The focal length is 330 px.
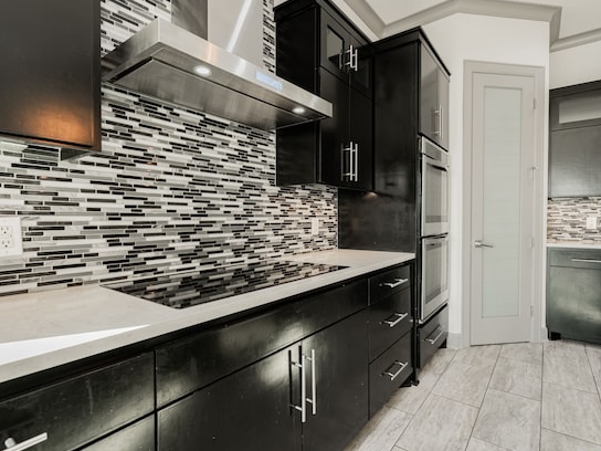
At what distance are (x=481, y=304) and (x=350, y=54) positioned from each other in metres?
2.35

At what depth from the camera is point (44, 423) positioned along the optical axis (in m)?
0.67

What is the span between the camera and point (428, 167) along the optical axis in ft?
7.65

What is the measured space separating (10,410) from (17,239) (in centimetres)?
68

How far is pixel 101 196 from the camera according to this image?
4.25ft

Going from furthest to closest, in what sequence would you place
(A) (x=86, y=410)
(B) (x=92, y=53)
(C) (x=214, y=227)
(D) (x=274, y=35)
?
1. (D) (x=274, y=35)
2. (C) (x=214, y=227)
3. (B) (x=92, y=53)
4. (A) (x=86, y=410)

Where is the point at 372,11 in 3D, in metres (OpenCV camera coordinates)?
(0.66, -1.94, 2.93)

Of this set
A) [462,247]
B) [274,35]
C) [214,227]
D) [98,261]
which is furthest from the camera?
[462,247]

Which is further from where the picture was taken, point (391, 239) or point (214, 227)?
point (391, 239)

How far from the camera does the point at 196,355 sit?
91 cm

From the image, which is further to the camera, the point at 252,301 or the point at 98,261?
the point at 98,261

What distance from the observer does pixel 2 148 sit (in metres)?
1.09

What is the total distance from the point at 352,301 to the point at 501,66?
2688 millimetres

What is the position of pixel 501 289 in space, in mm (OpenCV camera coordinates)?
(1813, 571, 2890)

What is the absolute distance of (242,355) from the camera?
3.40 ft

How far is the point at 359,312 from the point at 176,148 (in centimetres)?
116

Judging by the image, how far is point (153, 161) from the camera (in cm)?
144

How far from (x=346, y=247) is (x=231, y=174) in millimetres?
1175

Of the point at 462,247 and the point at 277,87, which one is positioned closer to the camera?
the point at 277,87

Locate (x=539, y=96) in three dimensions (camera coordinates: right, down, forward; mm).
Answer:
(2186, -1176, 2881)

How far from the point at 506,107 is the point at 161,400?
3.34 metres

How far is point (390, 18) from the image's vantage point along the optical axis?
3077mm

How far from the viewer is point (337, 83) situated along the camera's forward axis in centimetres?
201
